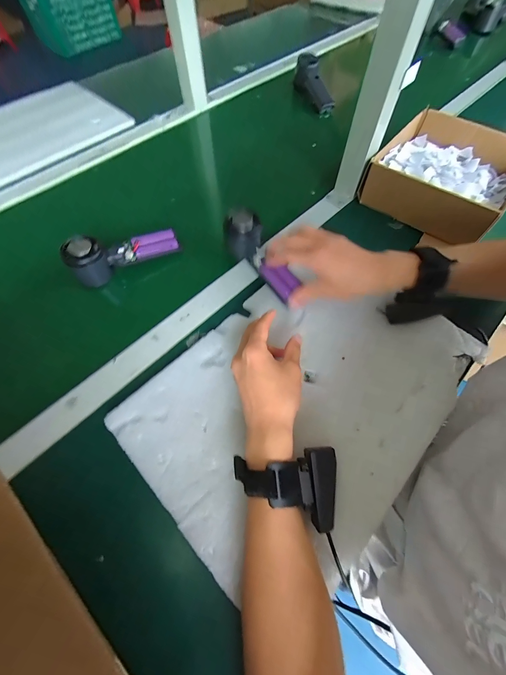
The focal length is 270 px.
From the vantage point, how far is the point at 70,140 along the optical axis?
2.087 ft

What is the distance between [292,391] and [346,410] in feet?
0.321

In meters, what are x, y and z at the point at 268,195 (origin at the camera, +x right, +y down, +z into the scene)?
(0.057, -0.503, 0.986)

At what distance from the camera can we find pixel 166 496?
0.282 meters

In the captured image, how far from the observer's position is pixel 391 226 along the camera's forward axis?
468 mm

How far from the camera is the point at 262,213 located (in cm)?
106.4

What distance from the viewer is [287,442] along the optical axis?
249mm

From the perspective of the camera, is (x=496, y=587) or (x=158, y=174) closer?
(x=496, y=587)

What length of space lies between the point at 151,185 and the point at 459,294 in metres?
0.731

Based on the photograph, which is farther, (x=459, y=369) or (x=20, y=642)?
(x=459, y=369)

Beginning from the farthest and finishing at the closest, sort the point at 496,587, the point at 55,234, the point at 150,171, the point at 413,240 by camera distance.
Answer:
the point at 55,234, the point at 150,171, the point at 413,240, the point at 496,587

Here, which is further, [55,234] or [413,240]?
[55,234]

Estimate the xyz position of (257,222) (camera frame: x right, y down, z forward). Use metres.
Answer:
(0.006, -0.169, 0.409)

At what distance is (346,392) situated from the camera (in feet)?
1.094

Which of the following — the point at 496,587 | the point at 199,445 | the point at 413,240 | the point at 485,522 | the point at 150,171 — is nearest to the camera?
the point at 496,587

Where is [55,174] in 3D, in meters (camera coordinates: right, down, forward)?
(-0.382, -0.313, 0.534)

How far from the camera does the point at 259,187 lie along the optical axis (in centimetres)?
96.0

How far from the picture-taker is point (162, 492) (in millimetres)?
283

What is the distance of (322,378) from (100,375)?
0.283 m

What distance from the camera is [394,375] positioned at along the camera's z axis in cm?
34.2

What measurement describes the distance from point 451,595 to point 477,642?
0.028 metres

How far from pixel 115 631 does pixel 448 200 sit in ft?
2.079

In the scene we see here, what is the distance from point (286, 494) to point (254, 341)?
0.468 feet
